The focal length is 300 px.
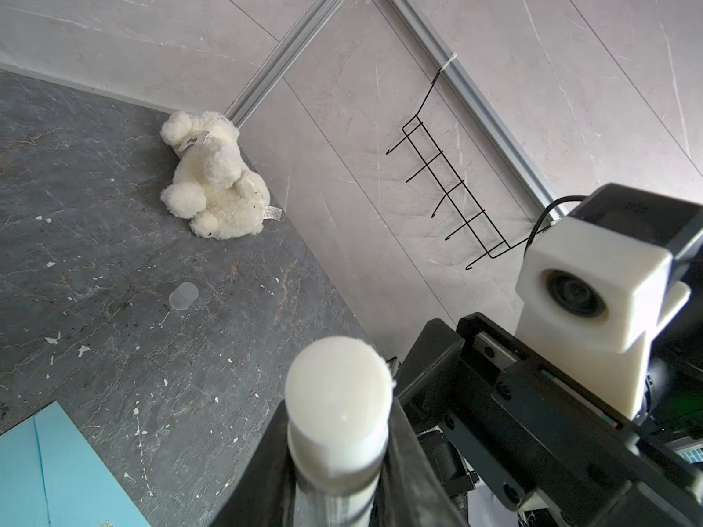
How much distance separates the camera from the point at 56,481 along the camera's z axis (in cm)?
21.6

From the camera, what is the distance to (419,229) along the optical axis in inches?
27.73

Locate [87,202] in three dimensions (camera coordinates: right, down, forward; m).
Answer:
(-0.321, -0.069, 0.340)

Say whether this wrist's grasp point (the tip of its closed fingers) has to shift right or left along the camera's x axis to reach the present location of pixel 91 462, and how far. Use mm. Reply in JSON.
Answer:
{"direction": "left", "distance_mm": 206}

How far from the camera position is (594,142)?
0.573 meters

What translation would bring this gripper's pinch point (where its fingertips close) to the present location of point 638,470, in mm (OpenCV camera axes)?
(103, 20, 13)

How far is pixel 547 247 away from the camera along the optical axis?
0.109 meters

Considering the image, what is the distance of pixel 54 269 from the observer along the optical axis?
11.05 inches

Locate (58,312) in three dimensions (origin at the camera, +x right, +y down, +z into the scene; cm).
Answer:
(-27.7, 4.3, 26.7)

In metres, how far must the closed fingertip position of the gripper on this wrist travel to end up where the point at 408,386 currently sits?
0.057

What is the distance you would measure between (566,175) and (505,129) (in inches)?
5.81

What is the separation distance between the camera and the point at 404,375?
0.482ft

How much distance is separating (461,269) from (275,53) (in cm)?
64.7

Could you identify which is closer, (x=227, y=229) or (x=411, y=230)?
(x=227, y=229)

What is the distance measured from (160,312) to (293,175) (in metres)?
0.508

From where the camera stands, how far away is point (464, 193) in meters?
0.658

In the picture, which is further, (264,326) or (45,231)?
(264,326)

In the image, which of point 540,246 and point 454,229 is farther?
point 454,229

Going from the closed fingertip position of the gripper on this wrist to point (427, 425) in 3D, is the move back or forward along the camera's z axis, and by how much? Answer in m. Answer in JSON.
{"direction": "forward", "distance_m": 0.081}

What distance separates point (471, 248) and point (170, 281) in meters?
0.595

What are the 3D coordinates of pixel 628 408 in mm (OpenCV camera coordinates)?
(111, 55, 126)

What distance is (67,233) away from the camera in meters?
0.306

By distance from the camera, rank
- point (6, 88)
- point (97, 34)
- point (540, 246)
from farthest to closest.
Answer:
point (97, 34), point (6, 88), point (540, 246)

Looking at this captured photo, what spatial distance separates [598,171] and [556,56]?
0.723 ft

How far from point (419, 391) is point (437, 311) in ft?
2.014

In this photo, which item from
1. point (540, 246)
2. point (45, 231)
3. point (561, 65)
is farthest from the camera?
point (561, 65)

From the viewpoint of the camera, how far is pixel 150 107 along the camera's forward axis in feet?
1.736
